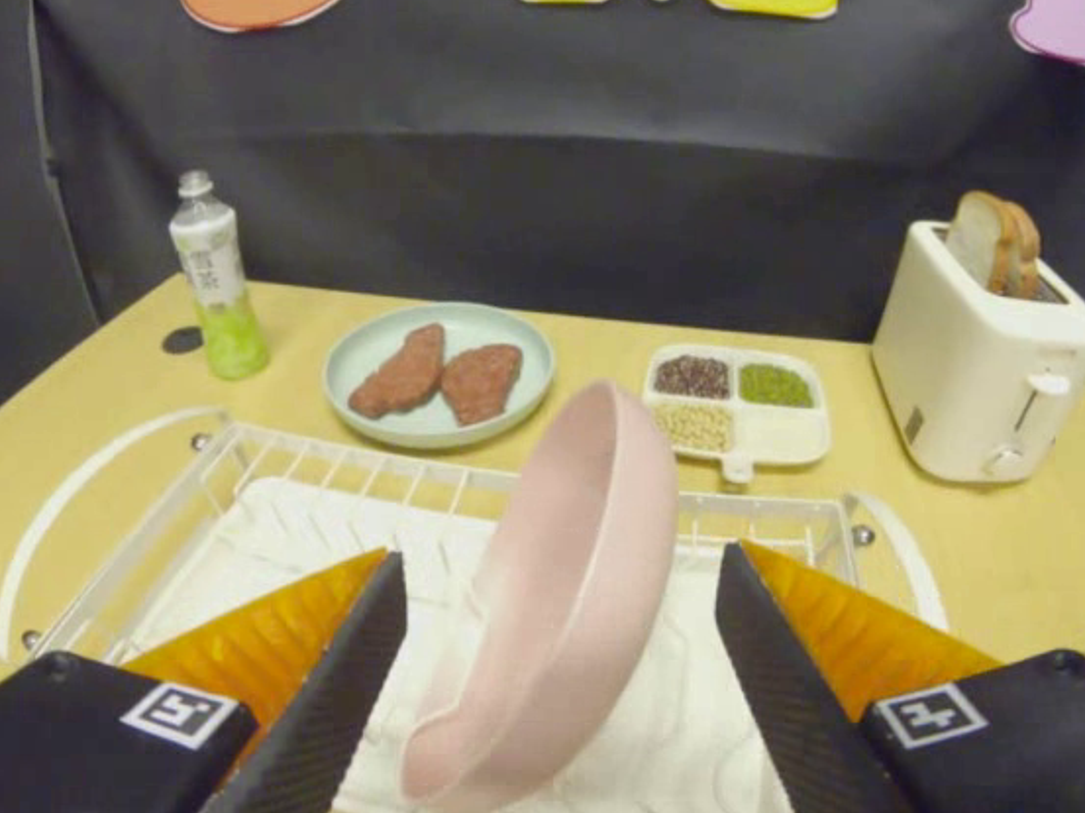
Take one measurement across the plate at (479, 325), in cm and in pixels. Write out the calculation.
Physical span ≈ 20.8 cm
Opposite edges: (324, 376), (552, 376)
Apparent span = 552 - 324 = 228 px
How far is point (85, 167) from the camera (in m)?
0.710
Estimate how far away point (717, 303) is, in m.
0.741
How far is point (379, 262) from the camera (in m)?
0.773
